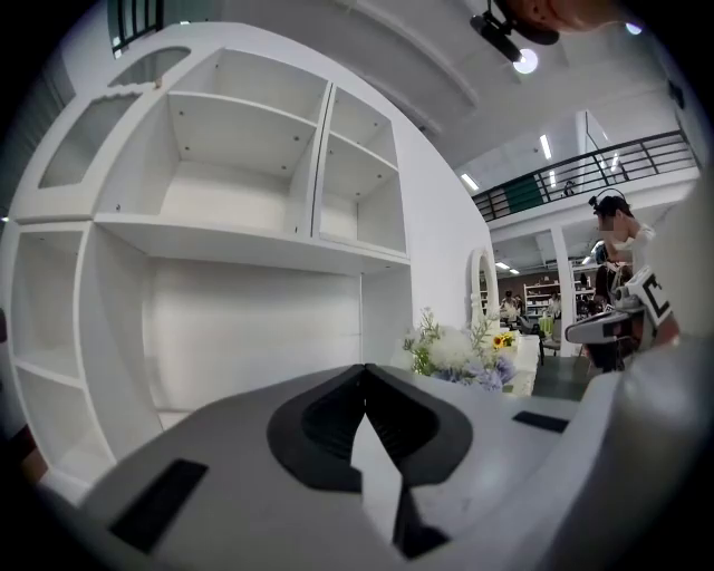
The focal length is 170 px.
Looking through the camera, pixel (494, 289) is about 1428 mm away.
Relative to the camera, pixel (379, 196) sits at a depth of 551 mm.
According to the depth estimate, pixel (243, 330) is 417 mm from the camera.
